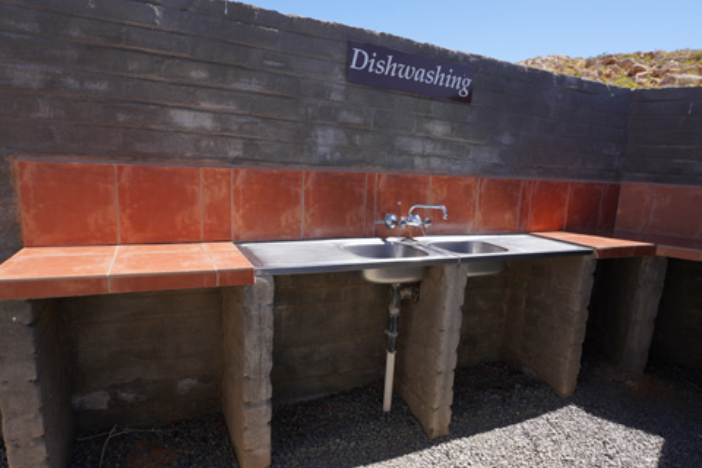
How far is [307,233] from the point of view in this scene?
346 centimetres

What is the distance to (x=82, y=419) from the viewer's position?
10.2 ft

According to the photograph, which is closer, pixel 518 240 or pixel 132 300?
pixel 132 300

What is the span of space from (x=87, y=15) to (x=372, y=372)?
330cm

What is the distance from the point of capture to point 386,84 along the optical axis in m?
3.56

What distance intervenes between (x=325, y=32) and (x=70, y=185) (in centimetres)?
199

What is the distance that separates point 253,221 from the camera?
327 centimetres

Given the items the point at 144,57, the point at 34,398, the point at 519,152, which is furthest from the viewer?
the point at 519,152

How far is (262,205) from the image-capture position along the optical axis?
10.7 feet

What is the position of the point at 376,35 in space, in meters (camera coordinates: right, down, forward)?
(0.20, -1.52, 3.49)

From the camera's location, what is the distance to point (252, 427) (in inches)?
106

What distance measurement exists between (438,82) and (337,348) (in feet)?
7.88

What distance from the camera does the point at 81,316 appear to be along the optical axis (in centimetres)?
298

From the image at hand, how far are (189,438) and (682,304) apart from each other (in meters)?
5.05

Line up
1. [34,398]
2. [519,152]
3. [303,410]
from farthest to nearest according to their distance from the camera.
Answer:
1. [519,152]
2. [303,410]
3. [34,398]

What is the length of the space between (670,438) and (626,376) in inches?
36.0

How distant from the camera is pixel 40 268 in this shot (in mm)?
2306

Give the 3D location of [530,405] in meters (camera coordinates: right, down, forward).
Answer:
(1.55, 1.49, 3.75)

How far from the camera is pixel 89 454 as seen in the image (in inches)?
115

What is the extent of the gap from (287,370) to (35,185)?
214cm

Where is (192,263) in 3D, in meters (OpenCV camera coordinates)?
(-0.89, 0.17, 2.53)

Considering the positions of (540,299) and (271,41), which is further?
(540,299)

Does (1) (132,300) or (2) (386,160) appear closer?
(1) (132,300)
